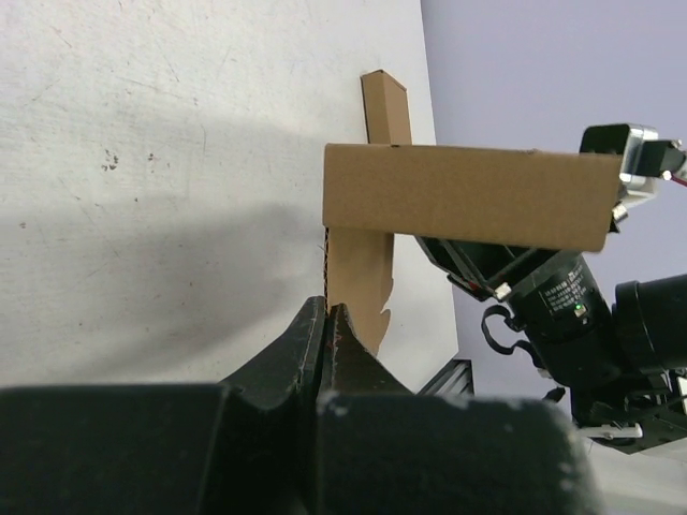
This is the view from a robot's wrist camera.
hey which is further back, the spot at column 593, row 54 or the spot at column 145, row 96 spot at column 593, row 54
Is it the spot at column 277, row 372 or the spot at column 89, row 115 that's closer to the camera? spot at column 277, row 372
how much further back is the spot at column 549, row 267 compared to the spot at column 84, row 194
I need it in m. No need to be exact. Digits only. 0.04
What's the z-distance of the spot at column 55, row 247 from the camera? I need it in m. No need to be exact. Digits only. 0.20
